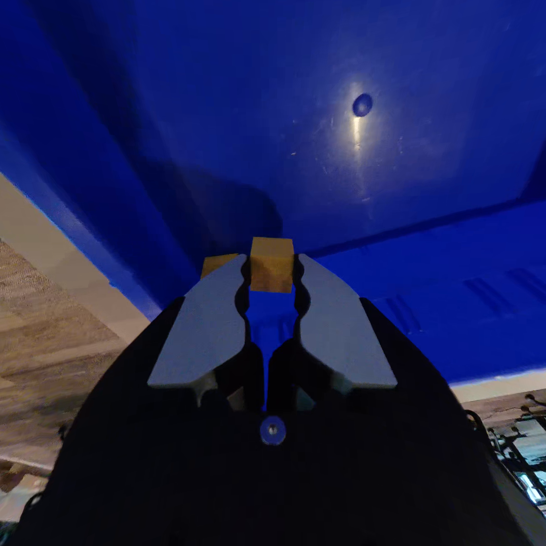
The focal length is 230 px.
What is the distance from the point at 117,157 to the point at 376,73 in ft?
0.45

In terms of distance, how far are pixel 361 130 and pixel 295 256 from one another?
0.256ft

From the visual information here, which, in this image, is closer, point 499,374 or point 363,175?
point 499,374

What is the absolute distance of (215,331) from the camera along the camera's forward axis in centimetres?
7.9

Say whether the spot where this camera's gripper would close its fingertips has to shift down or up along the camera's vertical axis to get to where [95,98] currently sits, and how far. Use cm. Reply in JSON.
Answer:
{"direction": "up", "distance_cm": 7.5}

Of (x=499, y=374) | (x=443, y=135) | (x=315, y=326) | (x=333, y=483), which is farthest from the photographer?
(x=443, y=135)

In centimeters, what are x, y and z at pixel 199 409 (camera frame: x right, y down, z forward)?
(-2.0, 3.7, 6.2)

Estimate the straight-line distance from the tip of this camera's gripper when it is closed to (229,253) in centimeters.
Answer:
4.2

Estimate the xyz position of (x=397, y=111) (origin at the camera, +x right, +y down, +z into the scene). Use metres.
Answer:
(0.066, -0.086, 0.122)

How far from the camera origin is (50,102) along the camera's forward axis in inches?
3.63

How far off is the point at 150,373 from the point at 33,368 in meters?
2.14

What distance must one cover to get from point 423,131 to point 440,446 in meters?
0.15

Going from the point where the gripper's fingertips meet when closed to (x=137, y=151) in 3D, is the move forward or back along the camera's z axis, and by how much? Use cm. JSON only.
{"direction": "back", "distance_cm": 2.1}

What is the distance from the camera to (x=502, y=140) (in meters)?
0.14

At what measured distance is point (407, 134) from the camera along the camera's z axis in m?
0.13

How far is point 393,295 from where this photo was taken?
0.467ft

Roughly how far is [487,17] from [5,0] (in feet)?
0.64

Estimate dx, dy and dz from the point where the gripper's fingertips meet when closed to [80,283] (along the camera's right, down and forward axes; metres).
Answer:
(-0.151, 0.017, 0.035)

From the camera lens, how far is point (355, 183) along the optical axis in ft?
0.47

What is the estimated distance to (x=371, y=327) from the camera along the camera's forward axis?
8.1 centimetres

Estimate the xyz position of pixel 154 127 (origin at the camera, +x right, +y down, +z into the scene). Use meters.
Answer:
(-0.061, -0.075, 0.118)

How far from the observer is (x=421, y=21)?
101mm

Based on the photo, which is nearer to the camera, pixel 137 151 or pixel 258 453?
pixel 258 453

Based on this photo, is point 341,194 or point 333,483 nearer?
point 333,483

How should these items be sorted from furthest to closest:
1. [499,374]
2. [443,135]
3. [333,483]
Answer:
[443,135], [499,374], [333,483]

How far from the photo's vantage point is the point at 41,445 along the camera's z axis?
91.05 inches

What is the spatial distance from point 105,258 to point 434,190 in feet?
0.65
